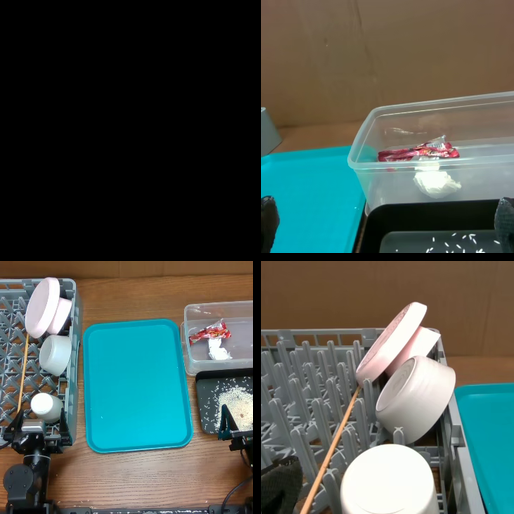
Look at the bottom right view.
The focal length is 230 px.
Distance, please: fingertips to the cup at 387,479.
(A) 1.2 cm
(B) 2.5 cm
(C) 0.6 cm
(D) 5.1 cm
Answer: D
